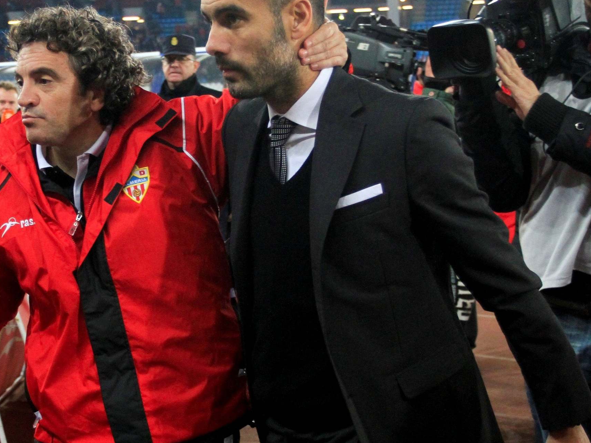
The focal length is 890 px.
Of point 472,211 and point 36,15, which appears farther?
point 36,15

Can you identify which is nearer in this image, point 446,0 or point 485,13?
point 485,13

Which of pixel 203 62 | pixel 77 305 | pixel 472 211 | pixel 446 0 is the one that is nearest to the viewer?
pixel 472 211

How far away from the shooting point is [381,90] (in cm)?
193

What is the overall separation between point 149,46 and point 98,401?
34.5 metres

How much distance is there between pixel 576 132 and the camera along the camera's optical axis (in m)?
2.37

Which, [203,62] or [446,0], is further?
[446,0]

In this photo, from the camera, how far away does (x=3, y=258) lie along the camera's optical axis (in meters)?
2.28

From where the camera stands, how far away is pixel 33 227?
2.20 meters

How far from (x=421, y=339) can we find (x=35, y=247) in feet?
3.22

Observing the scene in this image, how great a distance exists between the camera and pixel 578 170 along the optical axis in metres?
2.46

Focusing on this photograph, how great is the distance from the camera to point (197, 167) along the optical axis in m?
2.27

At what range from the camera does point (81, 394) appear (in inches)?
85.0

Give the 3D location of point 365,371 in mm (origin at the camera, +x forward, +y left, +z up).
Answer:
(1789, -142, -302)

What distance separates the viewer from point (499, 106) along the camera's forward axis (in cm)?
254

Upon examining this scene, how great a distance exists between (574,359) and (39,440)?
4.47 feet

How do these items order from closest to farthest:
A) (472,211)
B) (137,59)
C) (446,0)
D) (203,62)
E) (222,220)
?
(472,211)
(137,59)
(222,220)
(203,62)
(446,0)

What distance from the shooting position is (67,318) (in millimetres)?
2162

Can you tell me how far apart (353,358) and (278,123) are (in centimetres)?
55

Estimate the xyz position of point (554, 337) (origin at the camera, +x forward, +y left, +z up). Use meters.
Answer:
(1.78, -0.52, -0.23)

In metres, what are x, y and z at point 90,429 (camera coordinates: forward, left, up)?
(2.16, 0.50, -0.50)

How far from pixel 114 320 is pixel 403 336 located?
2.38 ft

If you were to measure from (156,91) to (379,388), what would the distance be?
39.3 feet
